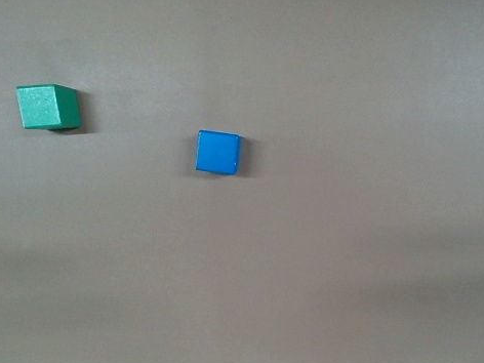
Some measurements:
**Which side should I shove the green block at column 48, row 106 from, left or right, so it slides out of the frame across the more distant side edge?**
Left.

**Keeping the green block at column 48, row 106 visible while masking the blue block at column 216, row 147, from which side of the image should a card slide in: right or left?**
Right.

